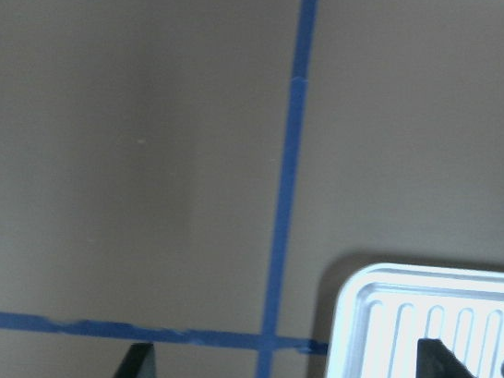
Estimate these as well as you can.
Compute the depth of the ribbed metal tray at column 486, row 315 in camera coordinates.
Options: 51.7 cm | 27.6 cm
27.6 cm

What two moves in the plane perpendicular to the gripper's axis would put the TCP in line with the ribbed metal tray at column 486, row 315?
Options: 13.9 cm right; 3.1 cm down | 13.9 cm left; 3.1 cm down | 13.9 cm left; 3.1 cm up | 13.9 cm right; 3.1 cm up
13.9 cm right; 3.1 cm down

